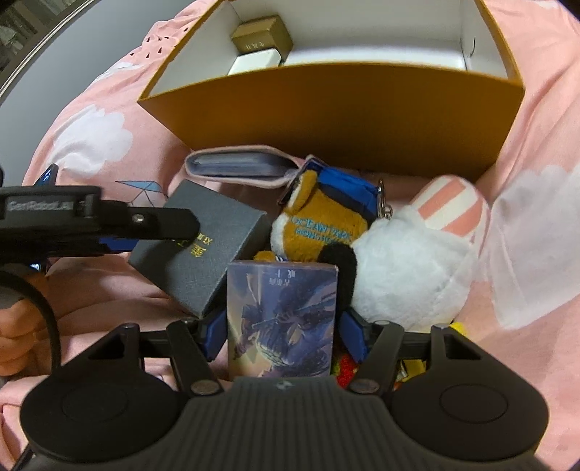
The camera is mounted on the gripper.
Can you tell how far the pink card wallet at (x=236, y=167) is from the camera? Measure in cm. 16 cm
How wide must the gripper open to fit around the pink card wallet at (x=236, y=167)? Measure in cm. 2 cm
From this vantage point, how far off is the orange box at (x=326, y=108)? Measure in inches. 6 in
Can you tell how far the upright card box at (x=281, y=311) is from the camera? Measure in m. 0.11 m
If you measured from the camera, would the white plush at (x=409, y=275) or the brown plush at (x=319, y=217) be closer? the white plush
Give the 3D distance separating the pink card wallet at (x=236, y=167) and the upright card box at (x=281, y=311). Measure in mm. 91 mm
